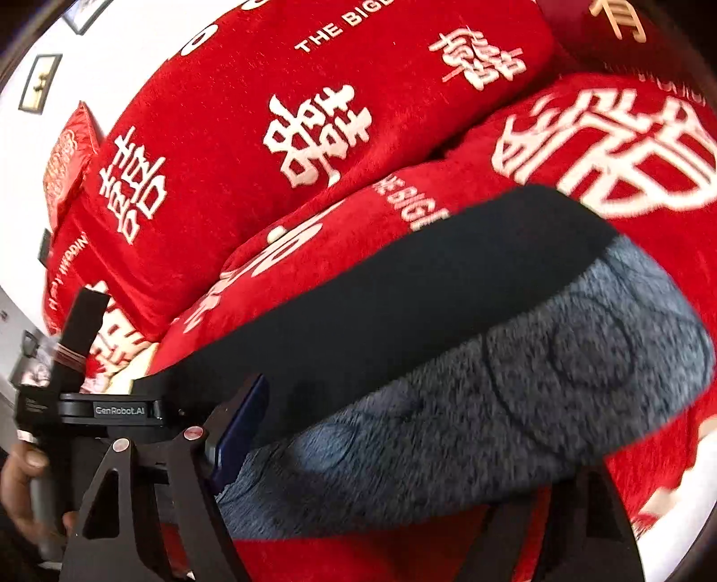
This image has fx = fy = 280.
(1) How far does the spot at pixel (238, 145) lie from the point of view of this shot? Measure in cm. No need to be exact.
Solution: 41cm
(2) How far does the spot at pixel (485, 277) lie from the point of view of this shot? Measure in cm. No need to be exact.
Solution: 11cm
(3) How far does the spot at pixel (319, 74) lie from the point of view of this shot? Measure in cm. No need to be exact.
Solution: 36cm
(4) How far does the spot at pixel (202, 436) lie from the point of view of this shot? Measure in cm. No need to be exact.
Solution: 7cm
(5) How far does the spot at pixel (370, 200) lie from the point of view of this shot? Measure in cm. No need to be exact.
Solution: 32cm
